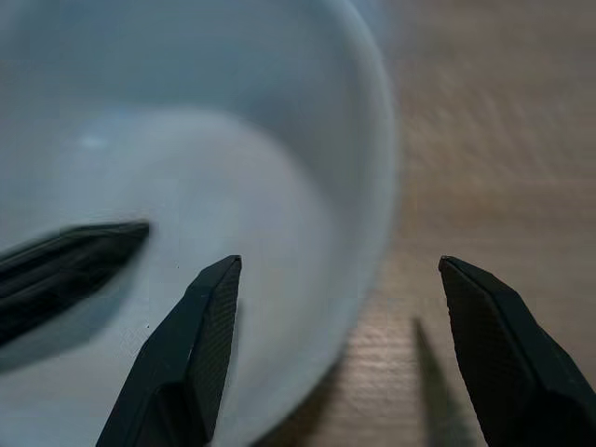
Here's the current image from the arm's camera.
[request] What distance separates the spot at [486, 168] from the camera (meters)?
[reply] 0.134
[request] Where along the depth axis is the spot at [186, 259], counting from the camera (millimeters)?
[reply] 121
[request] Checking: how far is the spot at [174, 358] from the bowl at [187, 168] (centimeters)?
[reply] 8.5
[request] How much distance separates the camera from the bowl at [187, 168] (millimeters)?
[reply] 135
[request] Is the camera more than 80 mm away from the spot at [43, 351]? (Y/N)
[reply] Y
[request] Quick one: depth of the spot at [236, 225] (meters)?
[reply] 0.122
